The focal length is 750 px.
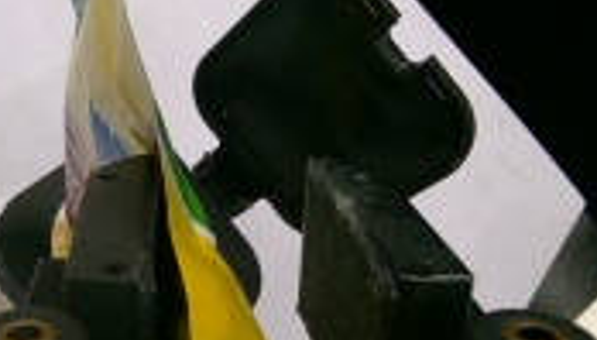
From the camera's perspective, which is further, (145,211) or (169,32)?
(169,32)

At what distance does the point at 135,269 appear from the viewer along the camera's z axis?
0.257 ft

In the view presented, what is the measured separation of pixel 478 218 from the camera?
45.7cm

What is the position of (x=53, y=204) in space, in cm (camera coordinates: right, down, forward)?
(-7.2, 1.0, 21.2)

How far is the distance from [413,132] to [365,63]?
23mm

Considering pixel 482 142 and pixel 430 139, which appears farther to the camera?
pixel 482 142

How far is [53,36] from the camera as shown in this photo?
13.20 inches

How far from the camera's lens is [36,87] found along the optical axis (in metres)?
0.319

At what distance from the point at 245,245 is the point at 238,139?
36mm

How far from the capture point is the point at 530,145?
513 millimetres

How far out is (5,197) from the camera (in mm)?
289

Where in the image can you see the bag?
[211, 314]

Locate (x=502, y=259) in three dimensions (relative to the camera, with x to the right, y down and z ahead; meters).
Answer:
(0.114, 0.052, 0.455)

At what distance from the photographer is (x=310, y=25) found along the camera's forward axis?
22.0 centimetres

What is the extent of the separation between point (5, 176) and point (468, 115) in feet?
0.605

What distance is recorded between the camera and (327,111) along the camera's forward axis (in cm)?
22.7

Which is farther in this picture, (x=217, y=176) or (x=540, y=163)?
(x=540, y=163)
